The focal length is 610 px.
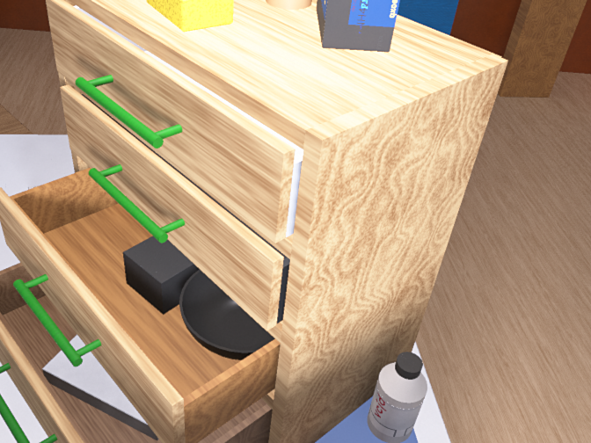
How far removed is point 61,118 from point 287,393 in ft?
7.99

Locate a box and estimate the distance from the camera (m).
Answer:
(157,272), 0.699 m

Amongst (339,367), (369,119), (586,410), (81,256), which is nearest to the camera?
(369,119)

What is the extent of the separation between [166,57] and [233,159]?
123 mm

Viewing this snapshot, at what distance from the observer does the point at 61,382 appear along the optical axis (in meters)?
0.74

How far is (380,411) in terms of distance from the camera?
0.74m

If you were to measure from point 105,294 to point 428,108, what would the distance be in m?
0.45

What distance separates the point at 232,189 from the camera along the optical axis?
52.4 centimetres

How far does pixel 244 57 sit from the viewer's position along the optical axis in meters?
0.53

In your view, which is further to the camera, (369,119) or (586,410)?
(586,410)

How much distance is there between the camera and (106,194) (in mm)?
856

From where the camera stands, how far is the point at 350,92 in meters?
0.50

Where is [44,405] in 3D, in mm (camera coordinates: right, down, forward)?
(-268, 197, 635)

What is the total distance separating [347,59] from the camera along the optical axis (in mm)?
547

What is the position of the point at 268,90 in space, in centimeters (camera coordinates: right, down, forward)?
(-2.2, -10.6, 48.7)

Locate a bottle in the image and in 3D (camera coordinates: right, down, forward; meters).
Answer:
[397, 399], at (0.119, 0.207, 0.713)

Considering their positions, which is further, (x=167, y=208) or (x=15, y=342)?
(x=15, y=342)

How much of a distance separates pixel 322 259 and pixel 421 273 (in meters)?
0.22

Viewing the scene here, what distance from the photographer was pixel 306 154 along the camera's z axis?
45.1 cm
